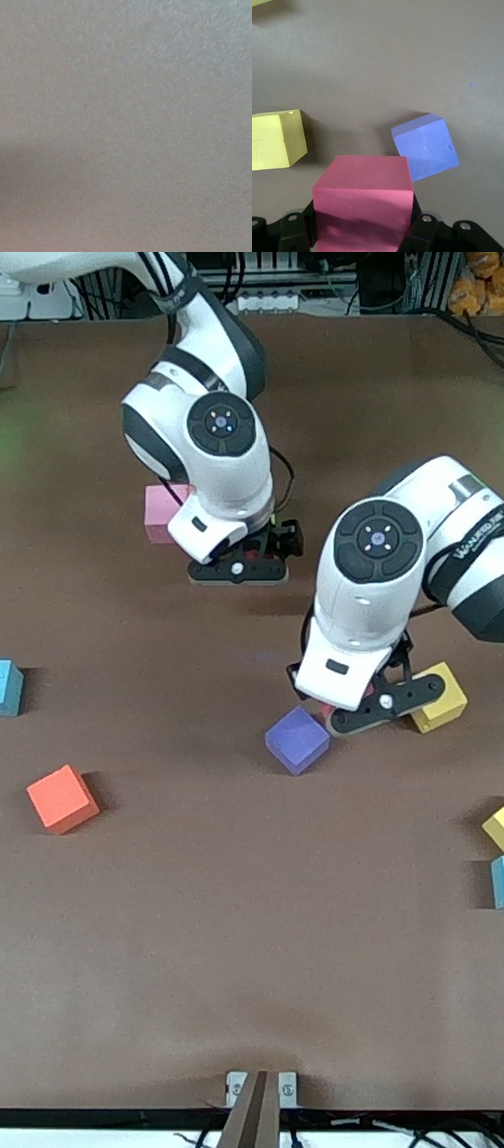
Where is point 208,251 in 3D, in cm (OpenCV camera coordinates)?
(3.1, 4.8, 18.2)

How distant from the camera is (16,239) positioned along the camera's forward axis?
17.3 cm

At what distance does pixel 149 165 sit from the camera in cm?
17.6

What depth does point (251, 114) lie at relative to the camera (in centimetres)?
17.8

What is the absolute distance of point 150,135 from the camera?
17.5cm

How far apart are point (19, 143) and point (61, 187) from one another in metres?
0.023

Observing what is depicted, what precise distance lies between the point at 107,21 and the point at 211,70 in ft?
0.131

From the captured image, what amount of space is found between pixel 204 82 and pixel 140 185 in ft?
0.140

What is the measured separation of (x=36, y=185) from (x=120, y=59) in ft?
0.178

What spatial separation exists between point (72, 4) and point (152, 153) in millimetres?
59

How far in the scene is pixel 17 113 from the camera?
0.552 feet

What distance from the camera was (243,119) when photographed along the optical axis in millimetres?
178

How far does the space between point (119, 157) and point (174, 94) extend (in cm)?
2.9

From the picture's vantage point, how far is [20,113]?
168 mm

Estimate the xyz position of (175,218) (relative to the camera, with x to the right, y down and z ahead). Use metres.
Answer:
(0.018, 0.035, 0.179)

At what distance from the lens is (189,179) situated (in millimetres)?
178

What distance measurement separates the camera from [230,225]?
0.182 meters

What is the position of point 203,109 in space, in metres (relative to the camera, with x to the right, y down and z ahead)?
(0.027, -0.005, 0.176)
